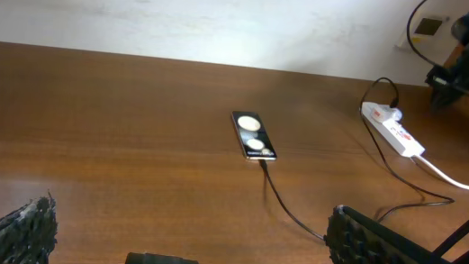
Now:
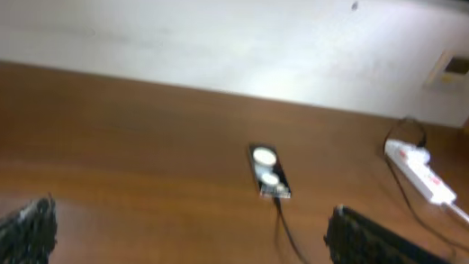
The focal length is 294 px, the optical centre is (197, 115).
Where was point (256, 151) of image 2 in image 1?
[240, 119]
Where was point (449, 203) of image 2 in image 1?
[418, 155]
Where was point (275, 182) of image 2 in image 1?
[260, 146]
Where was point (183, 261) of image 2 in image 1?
[177, 226]
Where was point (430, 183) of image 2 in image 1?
[402, 139]
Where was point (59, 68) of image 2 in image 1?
[31, 44]
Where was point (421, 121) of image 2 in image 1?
[394, 81]
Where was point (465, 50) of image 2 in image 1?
[434, 12]
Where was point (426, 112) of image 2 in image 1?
[397, 73]
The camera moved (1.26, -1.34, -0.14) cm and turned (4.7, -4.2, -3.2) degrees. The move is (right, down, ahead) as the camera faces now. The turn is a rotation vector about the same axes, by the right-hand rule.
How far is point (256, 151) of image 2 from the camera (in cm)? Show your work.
Match in image 1: (240, 119)
Lens distortion: small
With the camera's turn undone = (240, 119) rotated by (-4.7, 4.2, 3.2) degrees = (262, 146)
Disparity in x = 262 − 256 = 6 px, too small to triangulate
Estimated depth ≈ 71.0 cm
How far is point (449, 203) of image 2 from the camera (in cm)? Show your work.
Match in image 1: (418, 155)
Lens distortion: small
With the camera's turn undone = (418, 155) rotated by (-4.7, 4.2, 3.2) degrees = (454, 197)
Disparity in y = 197 − 203 = -6 px, too small to triangulate
Estimated depth ≈ 66.3 cm
